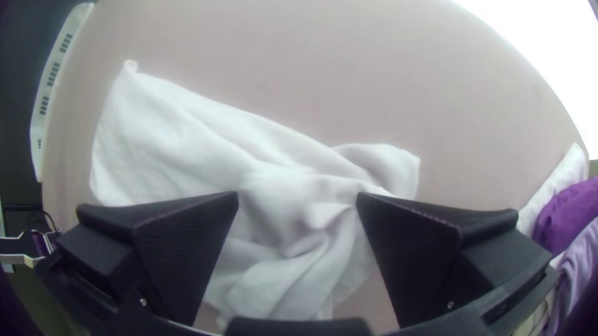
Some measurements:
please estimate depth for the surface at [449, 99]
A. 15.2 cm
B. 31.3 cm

A

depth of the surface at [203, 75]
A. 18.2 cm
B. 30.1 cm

A

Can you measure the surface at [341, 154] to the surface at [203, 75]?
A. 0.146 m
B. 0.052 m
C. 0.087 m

A

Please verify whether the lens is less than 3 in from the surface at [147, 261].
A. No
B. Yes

B

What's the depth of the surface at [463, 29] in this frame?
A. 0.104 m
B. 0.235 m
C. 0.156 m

C

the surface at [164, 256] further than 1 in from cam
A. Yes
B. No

A

